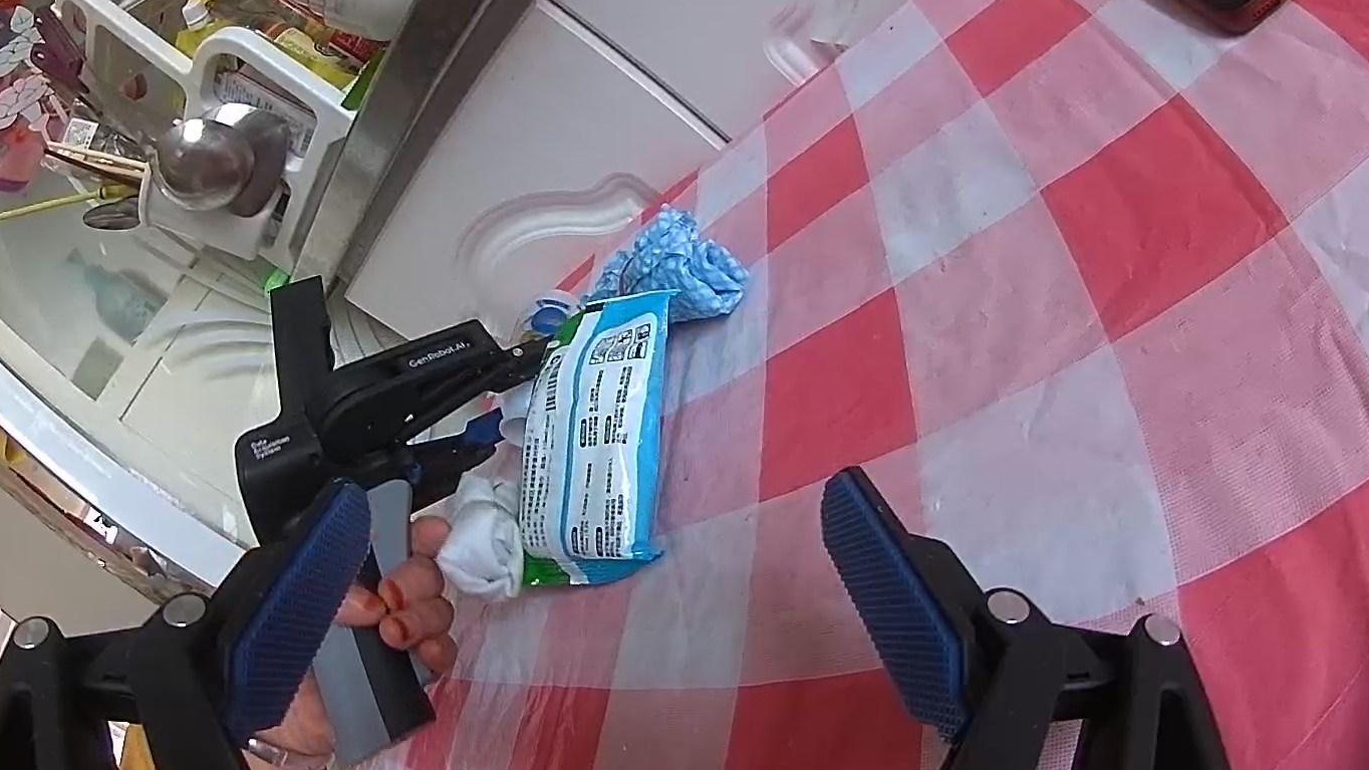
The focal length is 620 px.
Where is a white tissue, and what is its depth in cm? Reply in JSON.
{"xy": [484, 541], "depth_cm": 23.3}
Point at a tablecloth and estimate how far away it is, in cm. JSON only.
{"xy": [1056, 359], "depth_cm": 11.2}
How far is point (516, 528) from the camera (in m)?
0.234
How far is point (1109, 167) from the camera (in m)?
0.117
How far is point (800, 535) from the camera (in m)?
0.154
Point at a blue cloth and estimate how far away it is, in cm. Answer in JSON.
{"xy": [685, 259], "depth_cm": 23.8}
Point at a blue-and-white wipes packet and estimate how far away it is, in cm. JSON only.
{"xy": [599, 431], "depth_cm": 22.3}
